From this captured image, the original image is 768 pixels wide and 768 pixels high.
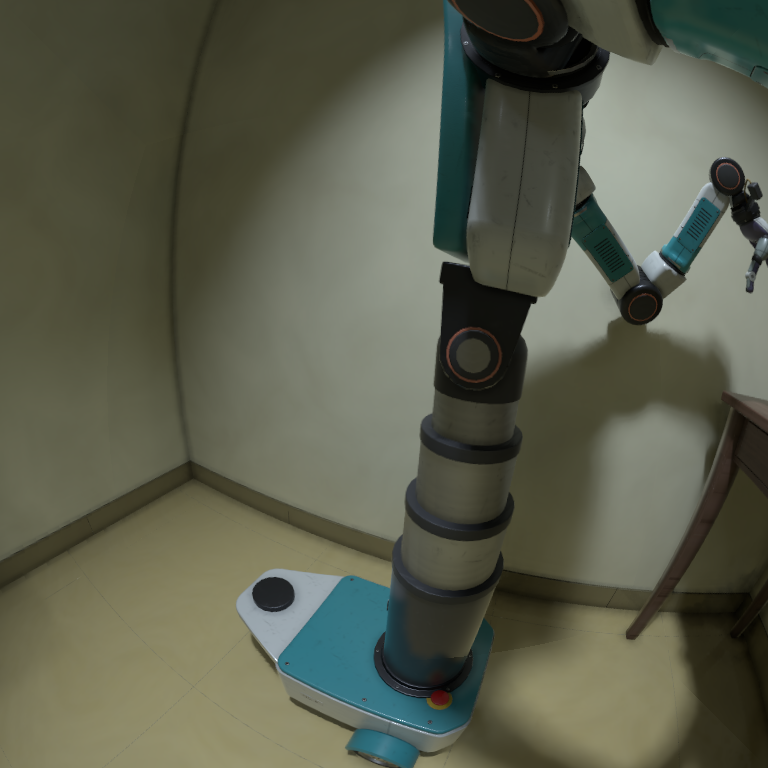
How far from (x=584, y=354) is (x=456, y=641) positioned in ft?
2.119

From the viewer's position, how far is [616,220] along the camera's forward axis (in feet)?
2.000

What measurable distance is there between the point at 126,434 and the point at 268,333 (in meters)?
0.733

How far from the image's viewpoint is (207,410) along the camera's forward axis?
1.285m

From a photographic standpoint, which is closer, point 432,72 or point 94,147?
point 432,72

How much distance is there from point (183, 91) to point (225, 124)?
0.381 m

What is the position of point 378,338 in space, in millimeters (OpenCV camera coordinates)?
(-14, -119, 916)

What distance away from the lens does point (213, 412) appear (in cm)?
127.1

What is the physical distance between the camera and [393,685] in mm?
476

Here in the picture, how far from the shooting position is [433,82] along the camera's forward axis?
2.200ft

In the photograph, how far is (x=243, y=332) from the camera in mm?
1103

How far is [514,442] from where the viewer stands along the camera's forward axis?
0.364 metres

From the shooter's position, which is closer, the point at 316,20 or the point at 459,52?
the point at 459,52

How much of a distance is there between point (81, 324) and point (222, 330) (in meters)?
0.532

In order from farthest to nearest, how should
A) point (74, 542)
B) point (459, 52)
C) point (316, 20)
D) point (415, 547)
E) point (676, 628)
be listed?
point (74, 542), point (316, 20), point (676, 628), point (415, 547), point (459, 52)

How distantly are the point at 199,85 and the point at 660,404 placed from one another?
6.369ft

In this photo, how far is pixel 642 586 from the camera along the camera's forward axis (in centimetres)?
75.7

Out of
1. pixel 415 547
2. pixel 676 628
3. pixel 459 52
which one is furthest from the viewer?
pixel 676 628

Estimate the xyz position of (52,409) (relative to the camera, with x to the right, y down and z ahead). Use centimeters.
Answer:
(-110.5, 8.5, 80.3)

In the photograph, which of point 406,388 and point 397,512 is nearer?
point 406,388

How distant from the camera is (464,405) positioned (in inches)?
13.75

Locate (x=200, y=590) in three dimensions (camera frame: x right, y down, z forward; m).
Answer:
(-0.569, 0.641, 0.859)

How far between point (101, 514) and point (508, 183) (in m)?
1.557
